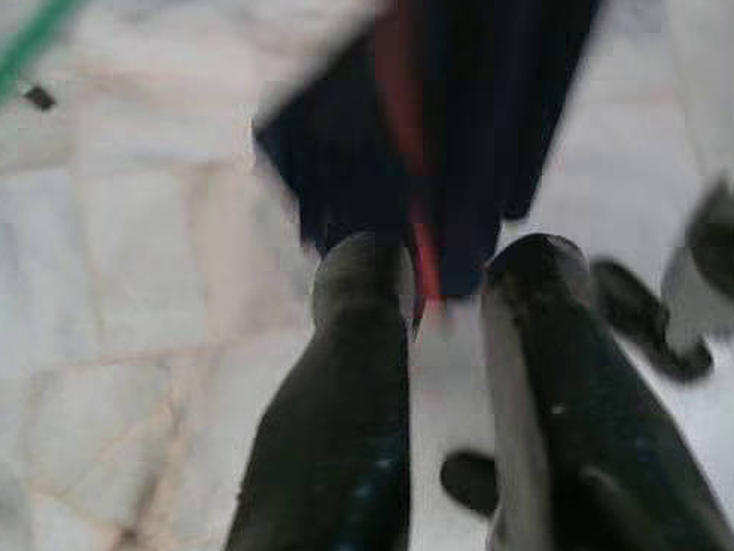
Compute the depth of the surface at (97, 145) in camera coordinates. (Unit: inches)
~33.7 inches.
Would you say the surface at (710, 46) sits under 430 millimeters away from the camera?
No.
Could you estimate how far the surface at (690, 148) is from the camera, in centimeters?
~80.2 centimeters.
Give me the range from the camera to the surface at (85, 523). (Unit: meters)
~0.755 meters.
